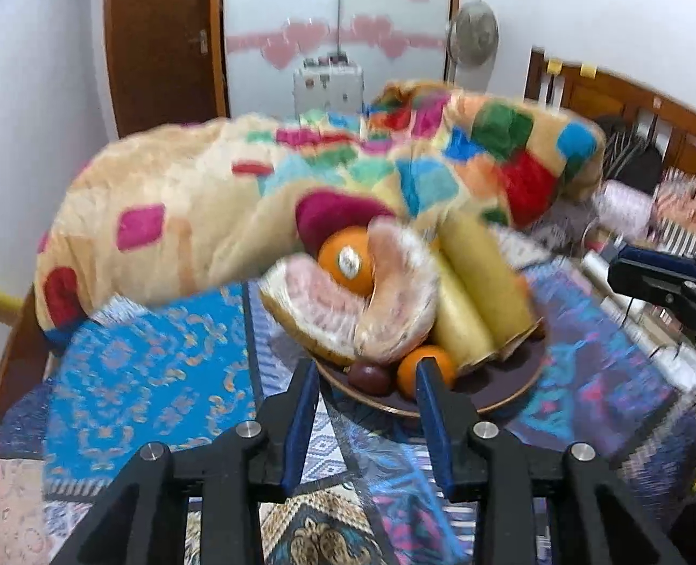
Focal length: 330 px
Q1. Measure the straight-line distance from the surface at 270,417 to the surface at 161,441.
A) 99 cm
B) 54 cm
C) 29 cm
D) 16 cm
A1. D

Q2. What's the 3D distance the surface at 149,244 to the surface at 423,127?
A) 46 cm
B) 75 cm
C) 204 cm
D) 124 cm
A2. B

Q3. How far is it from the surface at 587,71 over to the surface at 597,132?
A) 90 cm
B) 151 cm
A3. A

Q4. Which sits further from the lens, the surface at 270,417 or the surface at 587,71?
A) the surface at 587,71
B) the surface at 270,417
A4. A

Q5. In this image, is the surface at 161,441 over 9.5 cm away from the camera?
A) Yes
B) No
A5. A

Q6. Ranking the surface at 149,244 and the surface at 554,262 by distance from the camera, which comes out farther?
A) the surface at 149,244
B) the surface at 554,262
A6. A

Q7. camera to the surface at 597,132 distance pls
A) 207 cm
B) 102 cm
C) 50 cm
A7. C

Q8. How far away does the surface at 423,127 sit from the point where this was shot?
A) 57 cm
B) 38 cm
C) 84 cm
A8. C

